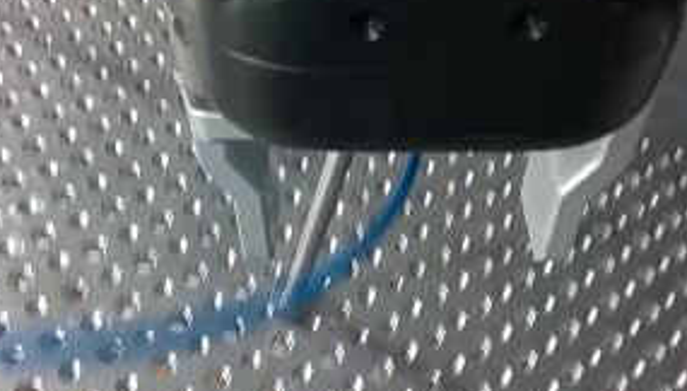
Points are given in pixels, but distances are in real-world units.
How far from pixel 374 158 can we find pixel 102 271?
135 mm

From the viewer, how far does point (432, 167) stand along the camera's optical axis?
0.354 meters

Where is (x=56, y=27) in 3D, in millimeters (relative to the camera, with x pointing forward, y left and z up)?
(353, 138, 80)

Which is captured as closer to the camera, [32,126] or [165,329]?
[165,329]

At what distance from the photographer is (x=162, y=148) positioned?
0.323m

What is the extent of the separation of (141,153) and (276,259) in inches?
3.02

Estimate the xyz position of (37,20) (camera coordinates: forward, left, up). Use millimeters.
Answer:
(353, 147, 84)

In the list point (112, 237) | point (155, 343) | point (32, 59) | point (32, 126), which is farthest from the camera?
point (32, 59)

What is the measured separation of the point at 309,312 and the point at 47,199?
11.4cm

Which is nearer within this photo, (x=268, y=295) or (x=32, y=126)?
(x=268, y=295)

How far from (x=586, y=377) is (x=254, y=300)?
14.0 cm

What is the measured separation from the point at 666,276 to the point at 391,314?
142mm

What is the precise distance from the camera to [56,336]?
0.858 ft

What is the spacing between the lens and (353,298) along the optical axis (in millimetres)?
300

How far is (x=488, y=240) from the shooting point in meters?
0.335

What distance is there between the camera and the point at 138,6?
1.230 ft

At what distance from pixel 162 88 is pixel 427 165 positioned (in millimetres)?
131

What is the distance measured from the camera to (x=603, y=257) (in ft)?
1.129

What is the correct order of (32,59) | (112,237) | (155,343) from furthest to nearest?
1. (32,59)
2. (112,237)
3. (155,343)

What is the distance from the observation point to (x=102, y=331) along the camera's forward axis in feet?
0.875

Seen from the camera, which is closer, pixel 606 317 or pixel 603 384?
pixel 603 384

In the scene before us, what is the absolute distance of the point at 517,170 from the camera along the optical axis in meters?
0.367

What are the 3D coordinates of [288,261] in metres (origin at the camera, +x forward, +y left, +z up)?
(0.303, 0.023, -0.027)
